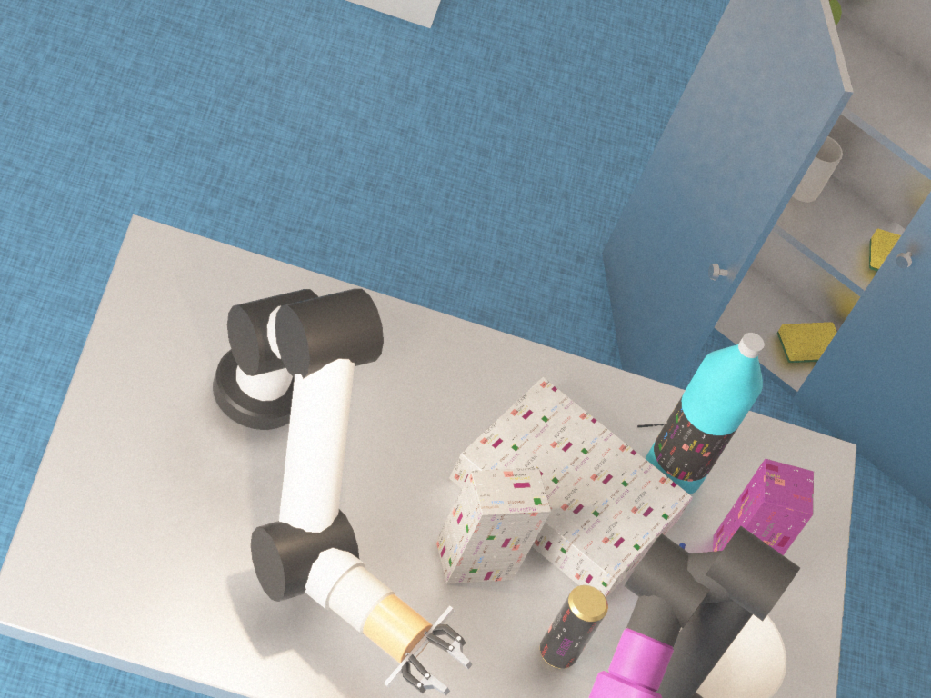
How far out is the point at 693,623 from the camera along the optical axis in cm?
266.1

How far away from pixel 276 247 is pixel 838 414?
1.076 metres

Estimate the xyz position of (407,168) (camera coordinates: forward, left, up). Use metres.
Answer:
(4.297, 0.110, 0.344)

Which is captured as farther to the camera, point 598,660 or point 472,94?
point 472,94

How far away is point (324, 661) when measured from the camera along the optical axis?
286.6 centimetres

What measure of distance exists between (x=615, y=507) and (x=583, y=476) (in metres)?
0.062

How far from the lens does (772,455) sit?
10.721 feet

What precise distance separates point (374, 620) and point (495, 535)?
22.8cm

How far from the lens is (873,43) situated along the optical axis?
3.882m

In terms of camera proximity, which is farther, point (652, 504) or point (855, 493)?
point (855, 493)

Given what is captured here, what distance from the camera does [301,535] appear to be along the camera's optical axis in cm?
279.4

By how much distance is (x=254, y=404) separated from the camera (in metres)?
3.030

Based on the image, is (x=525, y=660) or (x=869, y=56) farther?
(x=869, y=56)

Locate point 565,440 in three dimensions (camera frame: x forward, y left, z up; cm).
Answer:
(310.1, -13.7, -12.6)

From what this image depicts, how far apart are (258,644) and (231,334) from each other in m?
0.418

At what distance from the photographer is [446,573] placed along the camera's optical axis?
2.982 m

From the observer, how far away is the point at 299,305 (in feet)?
9.201
